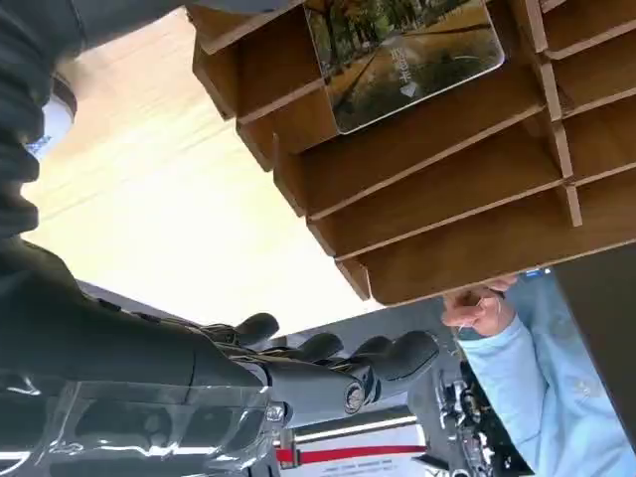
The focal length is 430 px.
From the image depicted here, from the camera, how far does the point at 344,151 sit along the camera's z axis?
19.4cm

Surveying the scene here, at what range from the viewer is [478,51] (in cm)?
12.8

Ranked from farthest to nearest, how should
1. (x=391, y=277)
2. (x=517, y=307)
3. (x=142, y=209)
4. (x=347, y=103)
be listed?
(x=517, y=307) → (x=142, y=209) → (x=391, y=277) → (x=347, y=103)

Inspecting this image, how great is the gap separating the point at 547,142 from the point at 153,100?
0.216 meters

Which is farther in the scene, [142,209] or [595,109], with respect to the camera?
[142,209]

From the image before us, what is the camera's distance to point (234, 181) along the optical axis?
339mm

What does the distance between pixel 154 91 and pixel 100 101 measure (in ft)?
0.110

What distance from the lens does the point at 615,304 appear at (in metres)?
0.245

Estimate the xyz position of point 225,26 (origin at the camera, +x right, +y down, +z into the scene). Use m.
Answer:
(-0.031, -0.070, 0.143)

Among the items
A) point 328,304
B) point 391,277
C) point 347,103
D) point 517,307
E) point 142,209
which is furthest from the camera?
point 517,307

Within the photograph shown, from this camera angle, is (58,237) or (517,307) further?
(517,307)

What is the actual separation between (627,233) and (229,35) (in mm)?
170

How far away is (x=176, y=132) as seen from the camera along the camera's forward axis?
28.6cm

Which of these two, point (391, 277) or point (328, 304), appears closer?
point (391, 277)

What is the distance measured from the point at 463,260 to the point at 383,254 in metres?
0.041

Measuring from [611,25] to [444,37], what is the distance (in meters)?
0.051

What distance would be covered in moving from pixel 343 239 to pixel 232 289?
0.346 meters

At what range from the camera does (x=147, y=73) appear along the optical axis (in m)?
0.244

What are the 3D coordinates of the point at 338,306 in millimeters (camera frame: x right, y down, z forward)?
(29, 98, 616)

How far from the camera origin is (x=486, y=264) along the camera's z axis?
19.4cm

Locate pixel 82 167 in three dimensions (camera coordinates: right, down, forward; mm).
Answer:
(-165, -50, 305)

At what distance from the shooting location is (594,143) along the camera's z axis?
0.164 metres

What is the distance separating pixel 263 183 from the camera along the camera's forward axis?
0.344 metres
